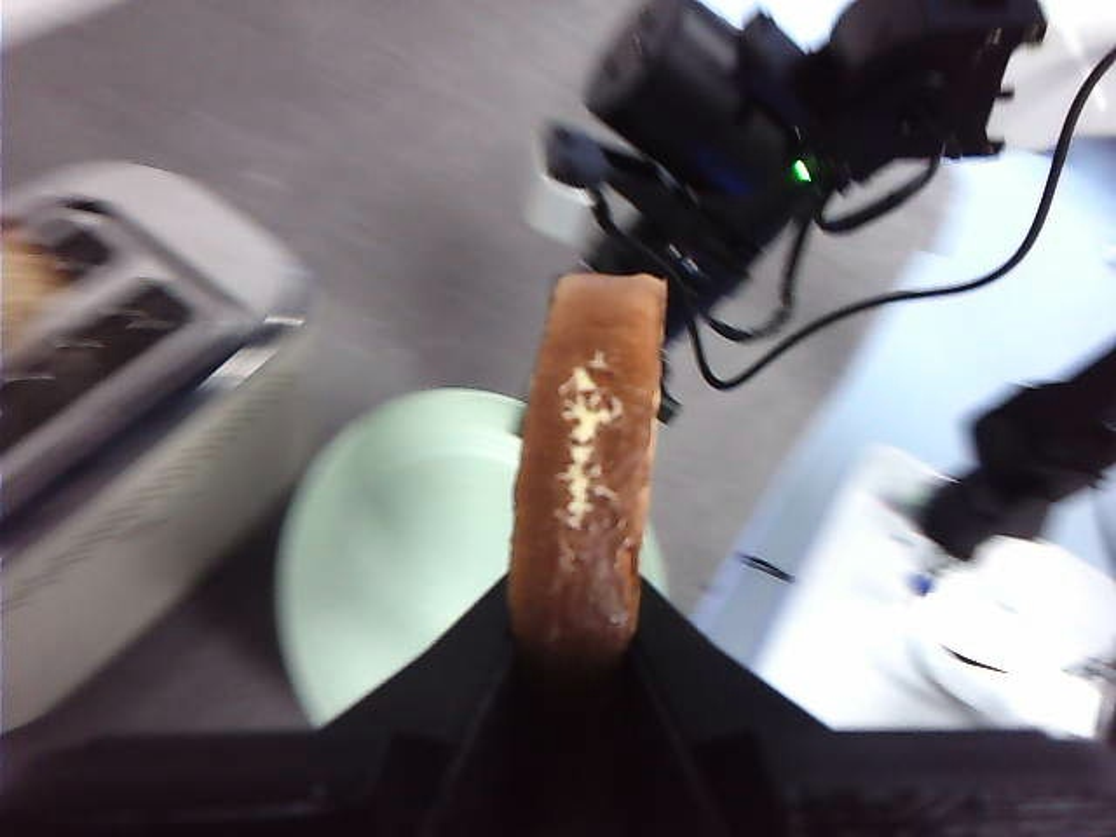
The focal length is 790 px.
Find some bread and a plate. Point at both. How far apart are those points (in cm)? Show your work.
Bread: pixel (583, 483), depth ≈ 9.0 cm
Plate: pixel (396, 530), depth ≈ 45.7 cm
Gap across the image ≈ 11.7 cm
Depth gap = 45.7 − 9.0 = 36.7 cm
Distance = √(gap across the image² + depth gap²) = √(11.7² + 36.7²) = 38.5 cm
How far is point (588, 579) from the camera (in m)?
0.090
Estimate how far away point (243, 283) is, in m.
0.390
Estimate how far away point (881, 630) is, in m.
0.566
